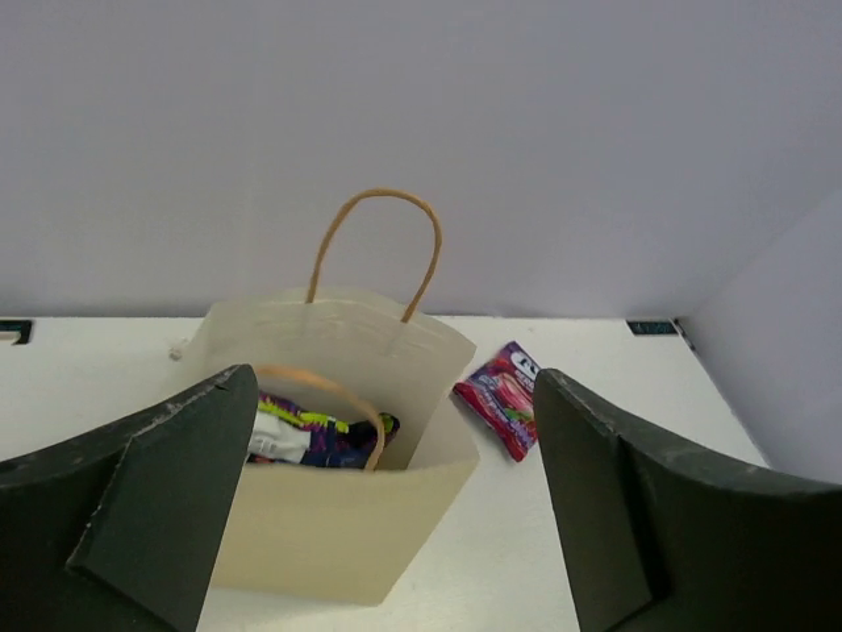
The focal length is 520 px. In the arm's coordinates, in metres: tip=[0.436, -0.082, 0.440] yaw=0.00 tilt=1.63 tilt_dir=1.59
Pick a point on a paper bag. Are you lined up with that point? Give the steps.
Paper bag: pixel (311, 532)
Spot straight below the gripper: below the picture
Offset right in the picture ≈ 0.012 m
Offset up in the picture ≈ 0.047 m
Picture right, in the arm's axes = (cos(yaw), sin(yaw)) = (cos(0.00), sin(0.00)) = (1.000, 0.000)
Picture up, in the arm's axes = (-sin(yaw), cos(yaw)) = (0.000, 1.000)
Move = offset right · picture right + offset up · picture up = 0.012 · (1.000, 0.000) + 0.047 · (0.000, 1.000) = (0.012, 0.047) m
Goal = tip + move = (0.436, -0.082) + (0.012, 0.047) = (0.448, -0.035) m
Length of the move = √(0.012² + 0.047²) = 0.049 m
Lined up (within 0.02 m)? 0.049 ≥ 0.02, so no
